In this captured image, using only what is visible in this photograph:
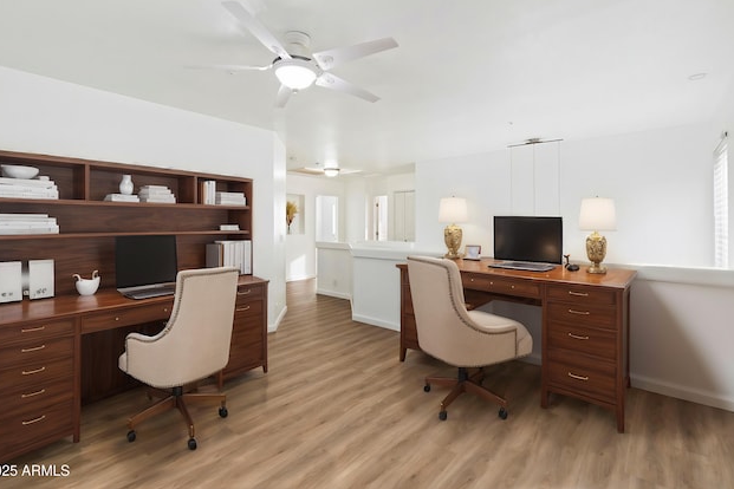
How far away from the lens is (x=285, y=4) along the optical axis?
5.74 feet

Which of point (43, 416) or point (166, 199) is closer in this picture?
point (43, 416)

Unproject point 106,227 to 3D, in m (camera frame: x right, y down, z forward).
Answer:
(-2.04, -0.13, 2.88)

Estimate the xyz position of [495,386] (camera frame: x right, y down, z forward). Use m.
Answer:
(1.06, 1.17, 3.06)

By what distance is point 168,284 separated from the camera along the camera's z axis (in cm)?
301

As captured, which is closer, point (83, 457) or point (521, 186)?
point (83, 457)

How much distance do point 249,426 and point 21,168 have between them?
7.27 ft

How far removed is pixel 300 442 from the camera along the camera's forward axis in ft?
7.39

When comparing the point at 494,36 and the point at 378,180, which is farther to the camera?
the point at 378,180

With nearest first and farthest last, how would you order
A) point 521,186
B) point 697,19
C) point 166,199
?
point 697,19, point 166,199, point 521,186

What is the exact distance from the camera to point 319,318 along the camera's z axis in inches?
200

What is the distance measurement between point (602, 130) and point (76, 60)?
15.3 ft

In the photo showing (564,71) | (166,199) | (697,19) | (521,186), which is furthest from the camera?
(521,186)

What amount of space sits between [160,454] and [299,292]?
193 inches

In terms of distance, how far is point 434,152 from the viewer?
5192 millimetres

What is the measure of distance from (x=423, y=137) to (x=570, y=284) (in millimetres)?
2458

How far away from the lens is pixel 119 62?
2371mm

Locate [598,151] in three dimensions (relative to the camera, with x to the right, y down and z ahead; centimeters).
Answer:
(264, -106, 425)

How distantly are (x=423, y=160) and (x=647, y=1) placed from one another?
4.03 metres

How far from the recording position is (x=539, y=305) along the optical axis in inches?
131

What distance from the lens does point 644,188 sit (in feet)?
13.1

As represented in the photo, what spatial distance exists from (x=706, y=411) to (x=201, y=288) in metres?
3.52

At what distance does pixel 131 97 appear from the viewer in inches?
119
